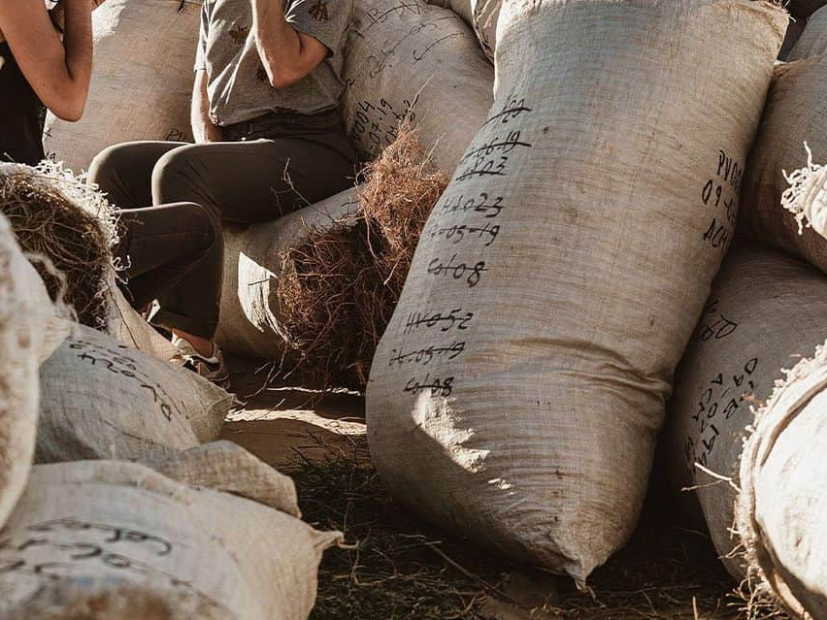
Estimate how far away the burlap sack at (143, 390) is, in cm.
190.0
